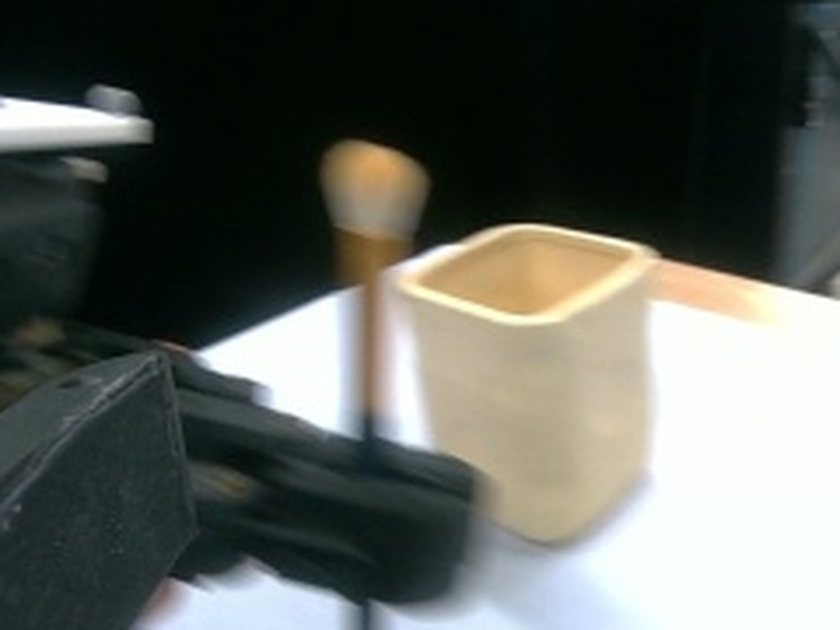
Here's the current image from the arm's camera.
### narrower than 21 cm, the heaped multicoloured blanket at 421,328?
No heaped multicoloured blanket visible.

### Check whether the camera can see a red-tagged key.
No.

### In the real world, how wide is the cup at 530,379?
9.5 cm.

